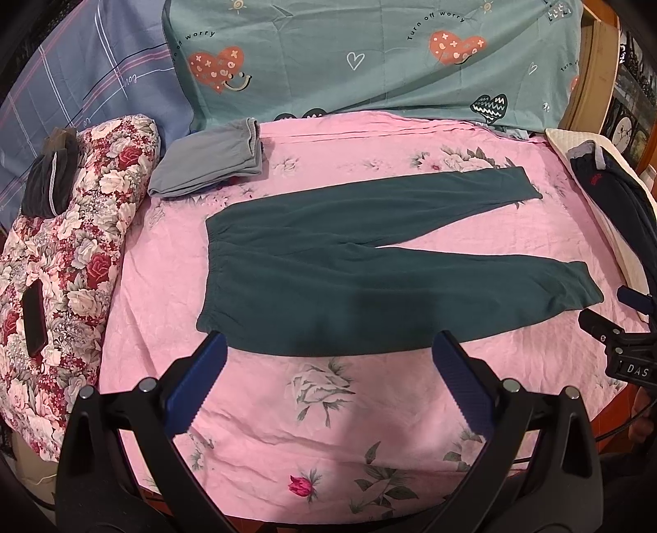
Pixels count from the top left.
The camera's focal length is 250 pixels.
the spot at x=313, y=269 distance from the spot at x=177, y=122 (inches): 23
the spot at x=177, y=122 depth value (inches): 20
the spot at x=313, y=269 distance to camera (inches): 14
